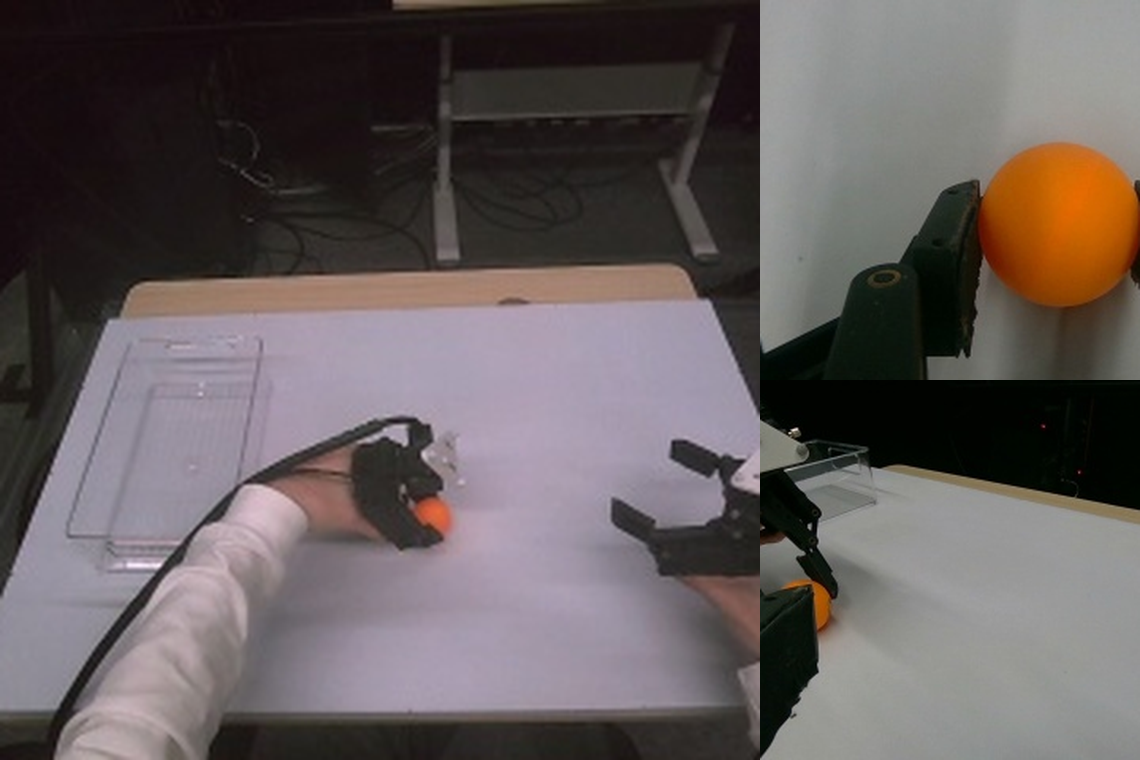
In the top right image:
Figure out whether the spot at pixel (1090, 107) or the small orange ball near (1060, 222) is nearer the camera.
The small orange ball near (1060, 222) sits closer.
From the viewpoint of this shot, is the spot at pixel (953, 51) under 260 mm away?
Yes
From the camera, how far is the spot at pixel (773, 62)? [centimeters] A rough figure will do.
Around 15 cm.
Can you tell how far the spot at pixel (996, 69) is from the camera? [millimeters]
127 mm from the camera.
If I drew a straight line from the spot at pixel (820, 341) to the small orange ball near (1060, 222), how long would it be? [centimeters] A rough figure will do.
About 4 cm.
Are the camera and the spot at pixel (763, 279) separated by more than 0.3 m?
No
